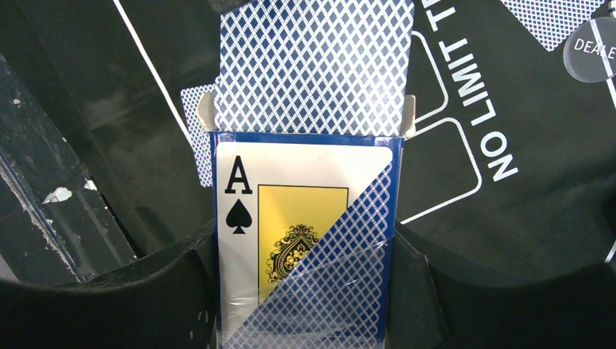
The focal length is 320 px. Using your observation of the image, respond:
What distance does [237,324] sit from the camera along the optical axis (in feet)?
0.39

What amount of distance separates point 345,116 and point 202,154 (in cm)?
20.7

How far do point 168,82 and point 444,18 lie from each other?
0.786ft

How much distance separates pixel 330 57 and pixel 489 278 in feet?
0.26

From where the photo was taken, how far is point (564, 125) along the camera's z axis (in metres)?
0.27

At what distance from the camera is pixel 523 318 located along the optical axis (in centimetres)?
5.0

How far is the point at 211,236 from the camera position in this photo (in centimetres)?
11.6

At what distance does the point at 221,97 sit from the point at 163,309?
0.07 m

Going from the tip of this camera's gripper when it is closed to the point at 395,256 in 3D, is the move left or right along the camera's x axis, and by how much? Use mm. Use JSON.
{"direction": "right", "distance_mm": 33}

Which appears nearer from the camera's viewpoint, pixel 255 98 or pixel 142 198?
pixel 255 98

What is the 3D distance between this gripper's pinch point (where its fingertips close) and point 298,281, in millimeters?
40

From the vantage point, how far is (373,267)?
11.2 centimetres

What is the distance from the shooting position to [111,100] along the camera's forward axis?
0.910ft

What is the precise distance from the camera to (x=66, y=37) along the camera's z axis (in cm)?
27.0

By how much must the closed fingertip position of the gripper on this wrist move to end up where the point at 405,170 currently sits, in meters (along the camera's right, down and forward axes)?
(0.088, -0.025, 0.129)

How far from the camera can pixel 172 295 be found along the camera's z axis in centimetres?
8.6

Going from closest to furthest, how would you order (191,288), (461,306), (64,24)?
(461,306)
(191,288)
(64,24)

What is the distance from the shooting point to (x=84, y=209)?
11.71 inches

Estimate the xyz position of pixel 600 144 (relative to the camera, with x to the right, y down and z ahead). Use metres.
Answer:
(0.252, -0.029, 0.269)

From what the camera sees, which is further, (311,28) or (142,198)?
(142,198)

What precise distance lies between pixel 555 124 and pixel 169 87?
13.21 inches

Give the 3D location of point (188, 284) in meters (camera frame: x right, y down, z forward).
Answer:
(-0.037, 0.033, 0.097)

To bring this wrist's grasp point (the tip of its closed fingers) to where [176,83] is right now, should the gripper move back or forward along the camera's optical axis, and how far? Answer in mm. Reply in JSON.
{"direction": "forward", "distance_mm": 124}

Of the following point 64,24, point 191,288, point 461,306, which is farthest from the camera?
point 64,24

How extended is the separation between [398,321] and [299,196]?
0.06 metres

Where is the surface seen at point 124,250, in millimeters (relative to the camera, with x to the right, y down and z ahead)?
(-178, 70, 302)
